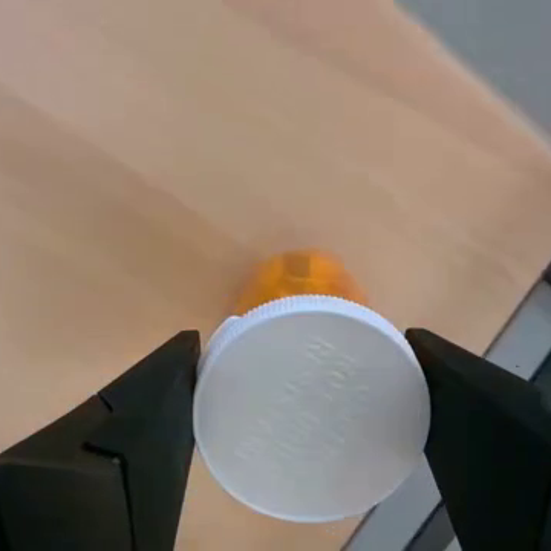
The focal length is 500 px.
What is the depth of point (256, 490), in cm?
9.2
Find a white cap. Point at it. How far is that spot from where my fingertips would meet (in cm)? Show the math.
Where the fingertips would meet: pixel (314, 359), depth ≈ 10.9 cm
White cap: pixel (309, 403), depth ≈ 8.9 cm
Ahead = object depth − fingertip depth = 8.9 − 10.9 = -2.0 cm
Right of the fingertips ≈ -0.3 cm
Down from the fingertips ≈ 0.4 cm
Total distance = √(ahead² + right² + down²) = √((-2.0)² + (-0.3)² + 0.4²) = 2.1 cm
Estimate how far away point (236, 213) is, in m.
0.155
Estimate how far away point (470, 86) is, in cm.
15.9
